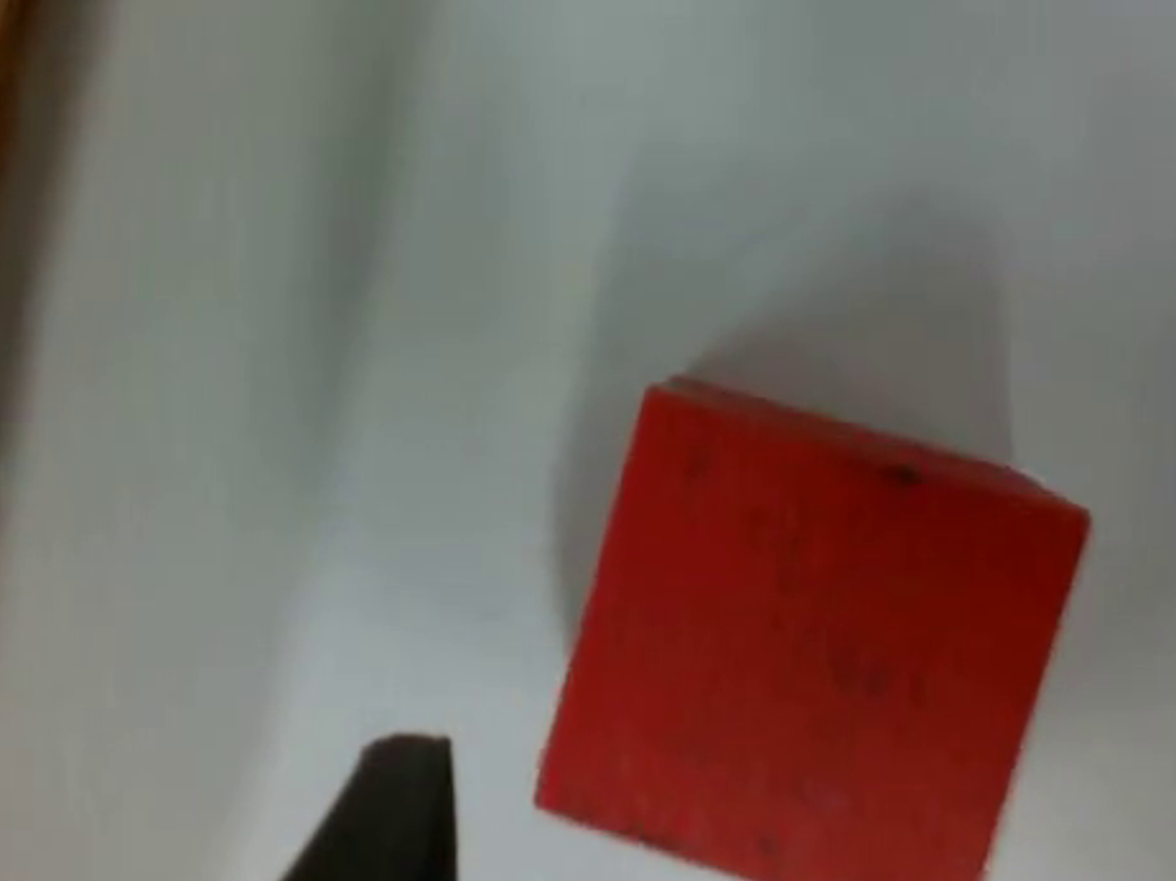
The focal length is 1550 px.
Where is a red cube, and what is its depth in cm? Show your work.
Position in the image: (831, 599)
Opposite edges: (595, 590), (1026, 721)
Apparent size = sqrt((1026 - 595)^2 + (721 - 590)^2) = 450 px
Physical size: about 4.7 cm
Distance from the camera = focal length * physical size / apparent size = 1550 * 4.7 / 450 = 16.2 cm
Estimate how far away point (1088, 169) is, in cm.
20.8
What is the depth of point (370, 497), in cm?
22.5
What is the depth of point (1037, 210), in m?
0.21
